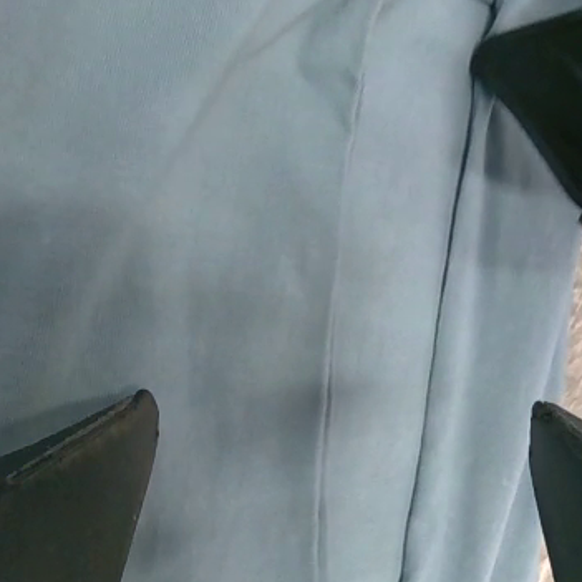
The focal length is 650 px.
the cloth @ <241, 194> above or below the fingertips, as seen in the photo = above
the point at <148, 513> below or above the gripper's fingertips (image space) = below
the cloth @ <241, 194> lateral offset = 3 centimeters left
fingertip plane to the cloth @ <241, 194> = 6 centimeters
